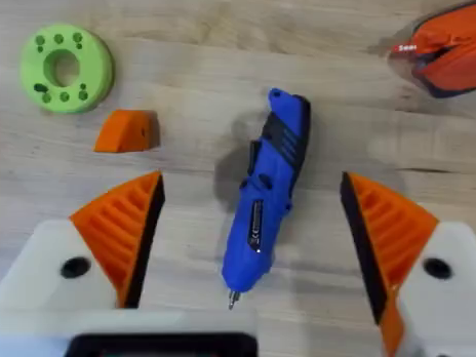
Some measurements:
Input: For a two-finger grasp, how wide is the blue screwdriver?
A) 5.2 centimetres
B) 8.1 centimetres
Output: A) 5.2 centimetres
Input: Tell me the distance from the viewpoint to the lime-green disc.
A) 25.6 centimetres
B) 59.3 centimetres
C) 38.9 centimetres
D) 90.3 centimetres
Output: C) 38.9 centimetres
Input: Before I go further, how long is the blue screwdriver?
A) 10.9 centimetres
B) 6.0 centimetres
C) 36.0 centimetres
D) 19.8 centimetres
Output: D) 19.8 centimetres
